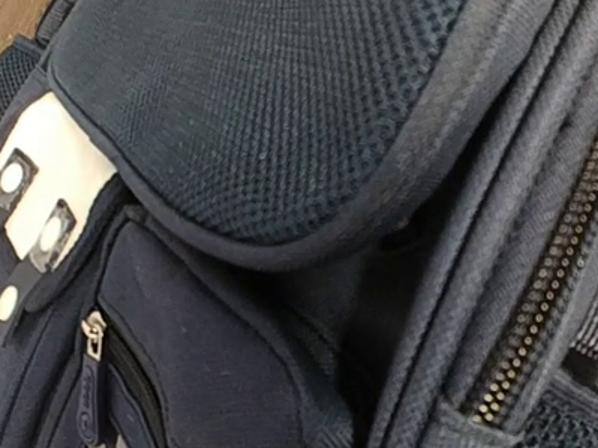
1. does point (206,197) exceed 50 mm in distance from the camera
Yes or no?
Yes.
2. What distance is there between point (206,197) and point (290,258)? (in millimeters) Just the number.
28
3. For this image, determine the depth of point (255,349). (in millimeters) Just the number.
98
